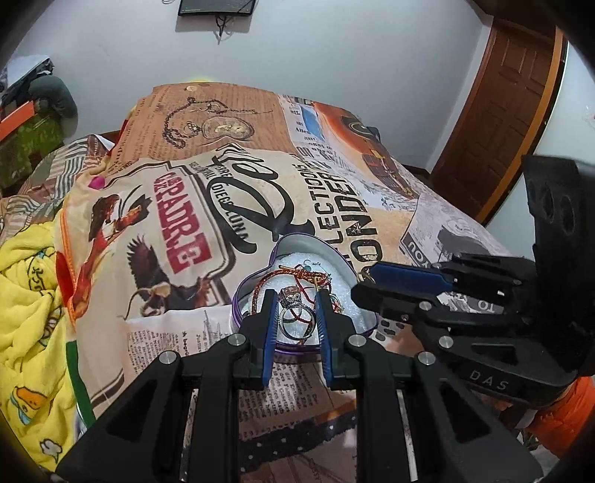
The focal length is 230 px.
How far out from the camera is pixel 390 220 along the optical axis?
0.286 meters

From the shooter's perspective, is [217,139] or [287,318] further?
[217,139]

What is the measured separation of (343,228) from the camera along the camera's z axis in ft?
0.819

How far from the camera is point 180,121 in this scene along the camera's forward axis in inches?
16.99

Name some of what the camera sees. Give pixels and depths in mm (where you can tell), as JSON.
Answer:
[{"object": "stone", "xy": [294, 308], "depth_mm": 153}, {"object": "purple heart-shaped tin", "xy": [286, 357], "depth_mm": 138}, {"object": "yellow blanket", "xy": [26, 290]}, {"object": "brown door", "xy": [498, 112]}]

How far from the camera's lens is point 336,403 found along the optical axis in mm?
125

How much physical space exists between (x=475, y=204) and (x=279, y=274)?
206.9 cm

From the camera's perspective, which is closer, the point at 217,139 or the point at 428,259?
the point at 428,259

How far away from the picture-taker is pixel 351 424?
11.4cm

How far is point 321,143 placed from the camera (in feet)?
1.839

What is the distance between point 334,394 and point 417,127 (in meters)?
2.112

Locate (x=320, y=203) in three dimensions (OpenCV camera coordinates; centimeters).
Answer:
(2.5, -4.1, 26.1)

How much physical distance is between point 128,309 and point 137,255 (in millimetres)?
51

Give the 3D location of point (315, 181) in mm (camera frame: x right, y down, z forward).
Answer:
(22, -75, 286)

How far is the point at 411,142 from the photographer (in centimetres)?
174.1

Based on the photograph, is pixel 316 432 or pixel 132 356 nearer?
pixel 316 432

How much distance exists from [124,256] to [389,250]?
0.288 meters

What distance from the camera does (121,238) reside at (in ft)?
0.620
